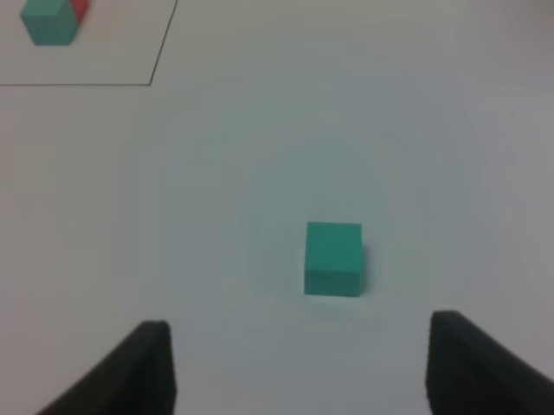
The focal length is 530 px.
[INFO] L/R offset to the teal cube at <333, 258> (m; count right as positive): +0.043
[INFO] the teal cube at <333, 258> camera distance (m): 0.369
